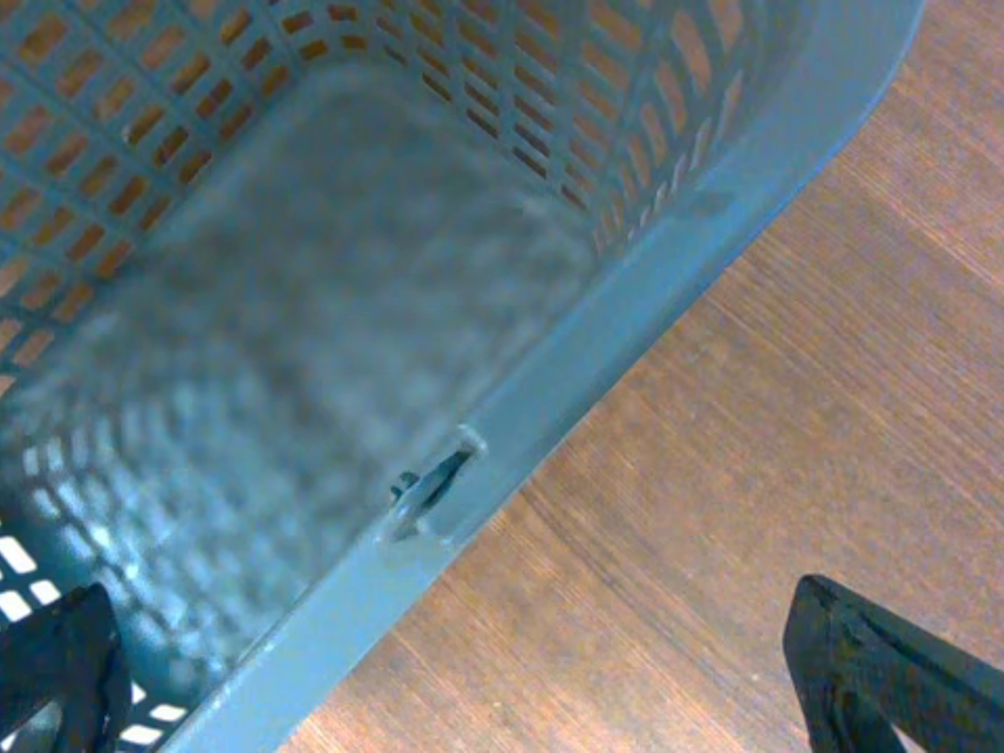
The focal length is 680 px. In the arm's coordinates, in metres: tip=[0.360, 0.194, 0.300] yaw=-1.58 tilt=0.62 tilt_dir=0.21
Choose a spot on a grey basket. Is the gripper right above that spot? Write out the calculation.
Grey basket: pixel (11, 126)
Spot straight below the gripper: (537, 515)
Error right in the picture ≈ -0.217 m
Error up in the picture ≈ 0.168 m
Picture right, in the arm's axes = (cos(yaw), sin(yaw)) = (cos(-1.58), sin(-1.58)) = (-0.009, -1.000)
Picture up, in the arm's axes = (-sin(yaw), cos(yaw)) = (1.000, -0.009)
Move = error right × picture right + error up × picture up = -0.217 × (-0.009, -1.000) + 0.168 × (1.000, -0.009) = (0.170, 0.215) m
New position = tip + move = (0.360, 0.194) + (0.170, 0.215) = (0.530, 0.409) m
Length of the move = √(0.170² + 0.215²) = 0.274 m
Lined up (within 0.02 m)? 0.274 ≥ 0.02, so no
